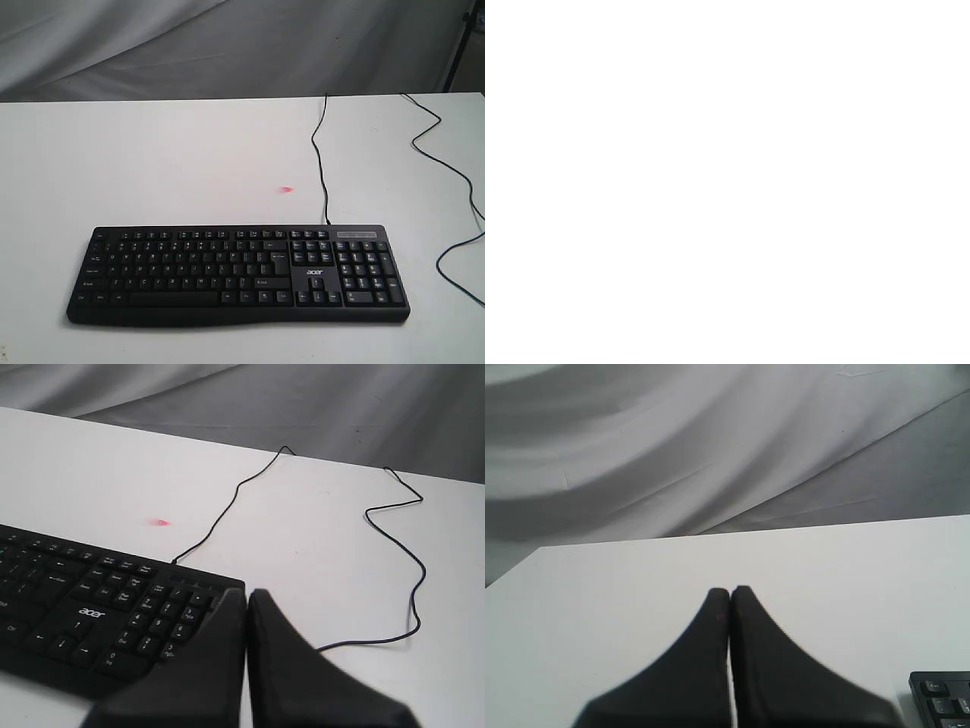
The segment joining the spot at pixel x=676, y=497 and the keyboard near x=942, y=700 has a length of 0.974 m.
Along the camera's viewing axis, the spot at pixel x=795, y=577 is 0.493 m out.
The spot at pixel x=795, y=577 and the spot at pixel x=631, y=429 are 0.772 m apart.
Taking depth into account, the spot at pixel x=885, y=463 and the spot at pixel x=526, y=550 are 1.149 m apart.
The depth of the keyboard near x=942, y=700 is 0.274 m.
